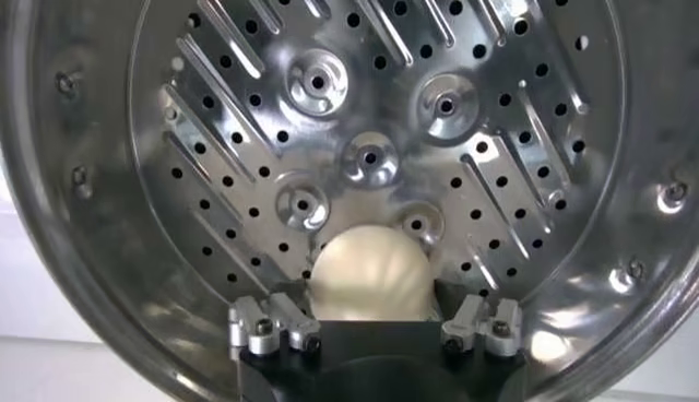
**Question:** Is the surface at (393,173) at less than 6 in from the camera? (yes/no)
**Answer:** No

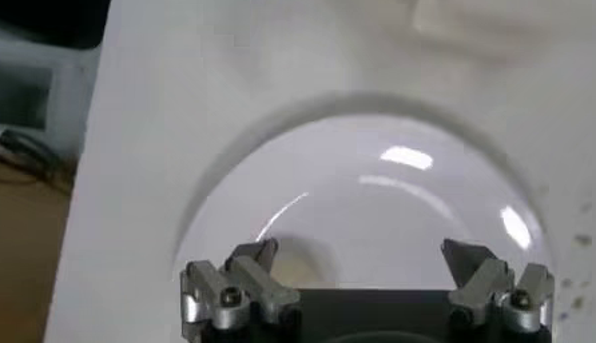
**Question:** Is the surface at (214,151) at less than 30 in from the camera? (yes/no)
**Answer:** Yes

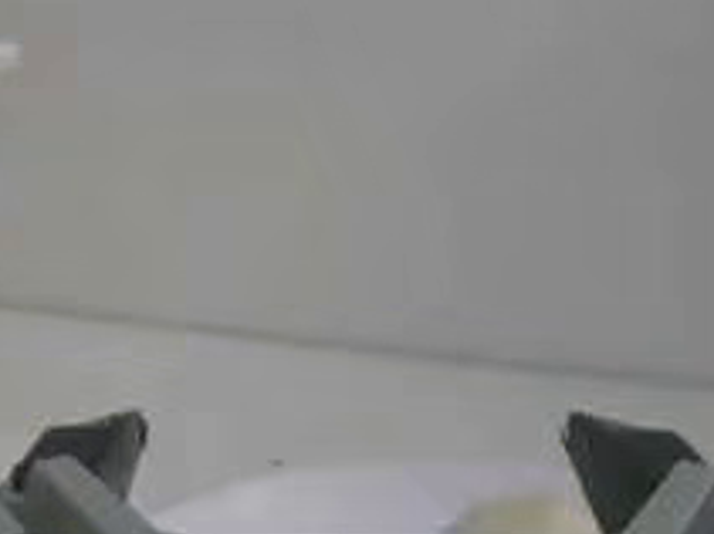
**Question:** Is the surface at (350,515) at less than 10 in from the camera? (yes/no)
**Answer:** No

